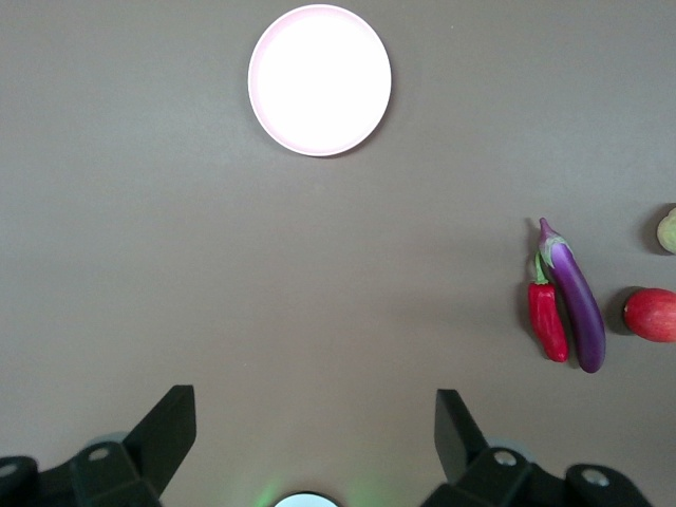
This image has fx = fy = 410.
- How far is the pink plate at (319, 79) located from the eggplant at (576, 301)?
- ~0.49 m
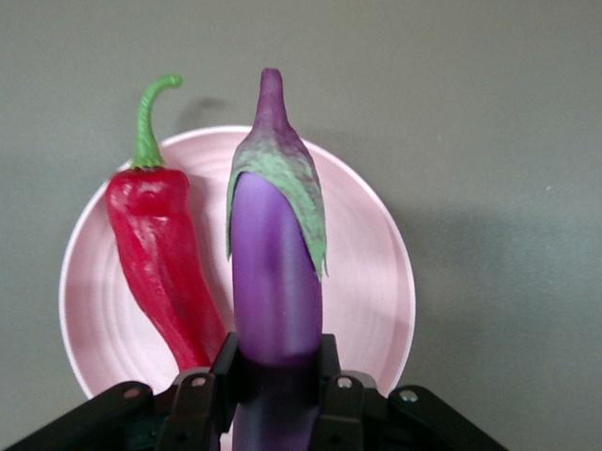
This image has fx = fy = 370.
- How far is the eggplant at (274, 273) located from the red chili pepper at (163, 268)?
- ~0.09 m
